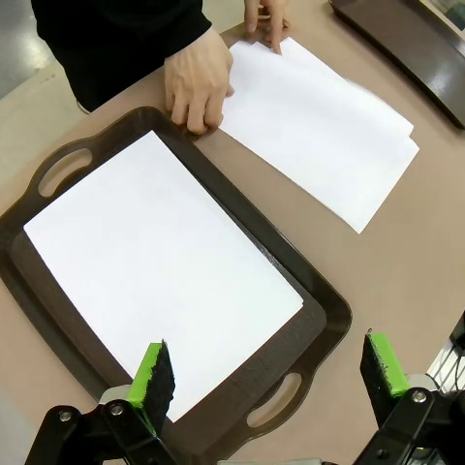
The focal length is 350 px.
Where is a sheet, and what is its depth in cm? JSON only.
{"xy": [153, 263], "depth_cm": 40.1}
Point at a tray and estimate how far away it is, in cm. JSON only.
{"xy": [213, 430], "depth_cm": 37.3}
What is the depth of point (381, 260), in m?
0.474
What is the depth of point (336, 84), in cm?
53.1
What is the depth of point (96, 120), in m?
0.428
